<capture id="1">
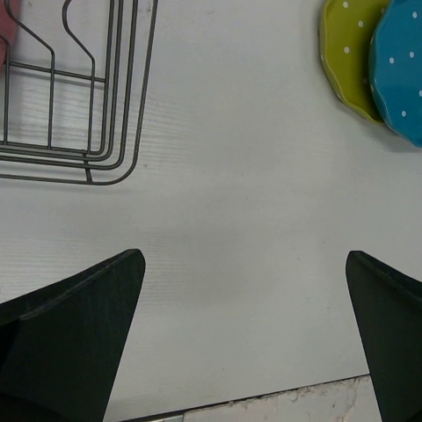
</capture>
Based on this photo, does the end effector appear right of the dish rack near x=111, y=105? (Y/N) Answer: Y
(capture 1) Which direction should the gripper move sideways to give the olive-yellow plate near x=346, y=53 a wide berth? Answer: left
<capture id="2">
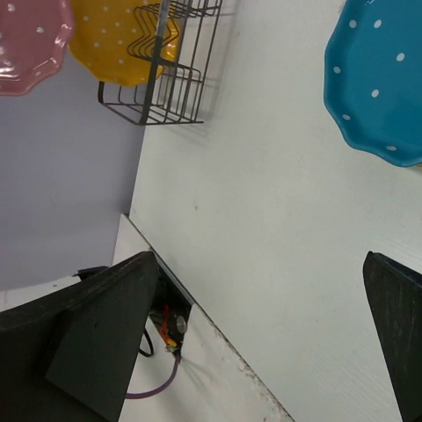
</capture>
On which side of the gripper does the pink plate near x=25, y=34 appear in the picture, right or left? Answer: left
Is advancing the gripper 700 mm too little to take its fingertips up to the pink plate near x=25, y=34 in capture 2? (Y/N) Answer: N
